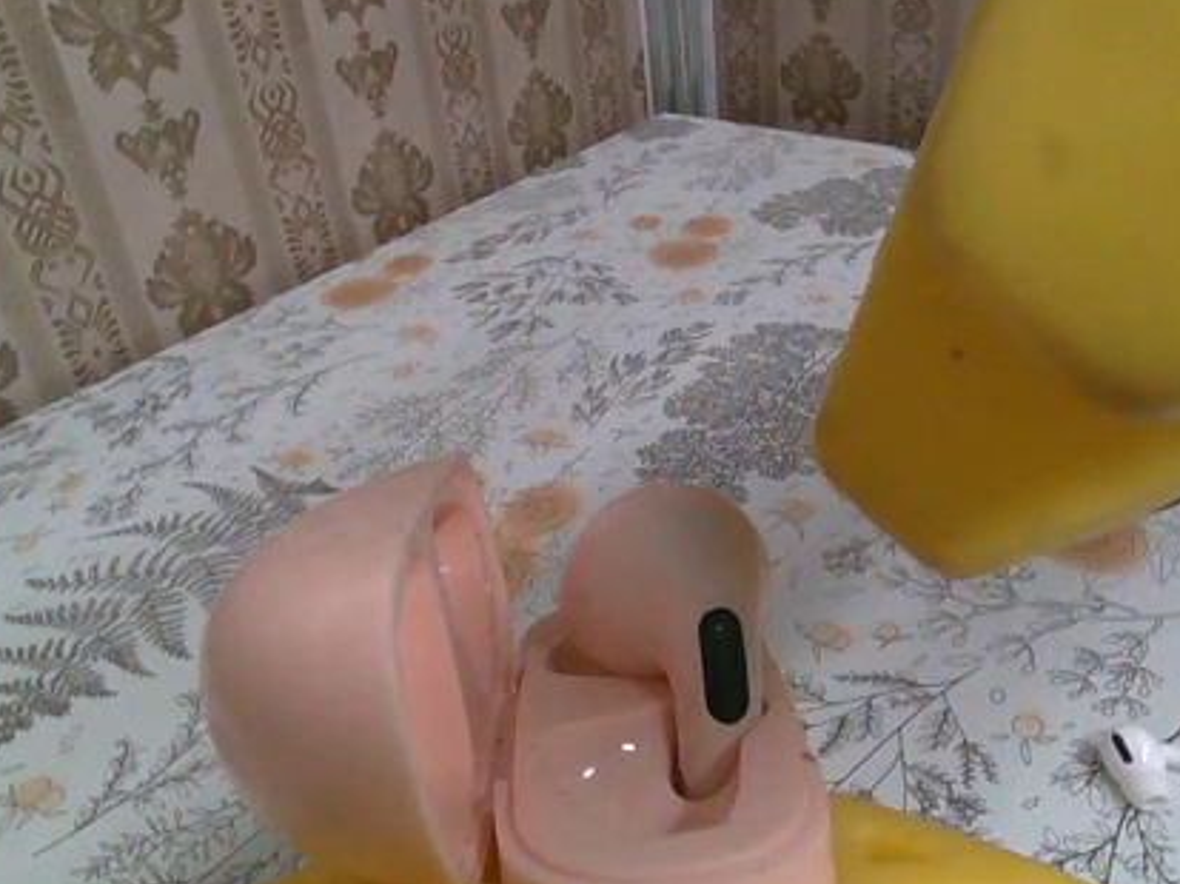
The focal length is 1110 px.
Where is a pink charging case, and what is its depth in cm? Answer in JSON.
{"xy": [420, 754], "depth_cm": 6.5}
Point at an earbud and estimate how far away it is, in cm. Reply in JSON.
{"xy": [1135, 757], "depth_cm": 29.6}
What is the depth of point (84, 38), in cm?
51.8
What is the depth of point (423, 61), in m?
0.686
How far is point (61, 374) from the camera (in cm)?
55.0
